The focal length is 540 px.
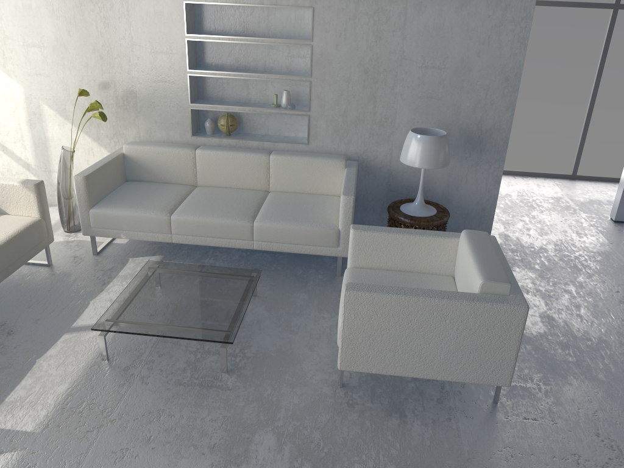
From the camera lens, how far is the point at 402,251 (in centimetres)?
299

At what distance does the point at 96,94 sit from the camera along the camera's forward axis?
421cm

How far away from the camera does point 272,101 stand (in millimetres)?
4300

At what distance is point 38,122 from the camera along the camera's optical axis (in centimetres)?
436

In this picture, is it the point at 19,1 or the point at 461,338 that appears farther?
the point at 19,1

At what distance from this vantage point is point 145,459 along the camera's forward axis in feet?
7.32

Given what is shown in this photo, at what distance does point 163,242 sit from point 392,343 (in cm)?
225

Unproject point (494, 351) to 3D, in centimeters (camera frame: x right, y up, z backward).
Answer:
(82, -53, -242)

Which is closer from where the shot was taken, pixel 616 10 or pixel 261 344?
pixel 261 344

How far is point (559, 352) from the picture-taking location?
3014mm

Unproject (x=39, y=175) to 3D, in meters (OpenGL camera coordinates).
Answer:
(-2.29, 0.49, -4.55)

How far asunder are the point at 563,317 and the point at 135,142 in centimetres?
326

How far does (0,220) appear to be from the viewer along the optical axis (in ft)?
11.2

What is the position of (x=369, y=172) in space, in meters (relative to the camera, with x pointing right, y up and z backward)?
(0.45, 0.48, -4.23)

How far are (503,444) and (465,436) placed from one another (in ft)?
0.53

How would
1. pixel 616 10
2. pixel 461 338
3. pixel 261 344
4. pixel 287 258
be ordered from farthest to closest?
pixel 616 10 → pixel 287 258 → pixel 261 344 → pixel 461 338

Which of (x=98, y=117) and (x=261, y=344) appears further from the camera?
(x=98, y=117)

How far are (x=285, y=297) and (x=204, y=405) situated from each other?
1043mm

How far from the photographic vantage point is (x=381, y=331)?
244 centimetres

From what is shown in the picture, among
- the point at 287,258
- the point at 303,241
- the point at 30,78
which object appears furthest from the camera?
the point at 30,78

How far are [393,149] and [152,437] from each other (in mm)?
2703

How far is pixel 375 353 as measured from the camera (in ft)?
8.17

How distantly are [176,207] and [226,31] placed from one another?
1.43 metres
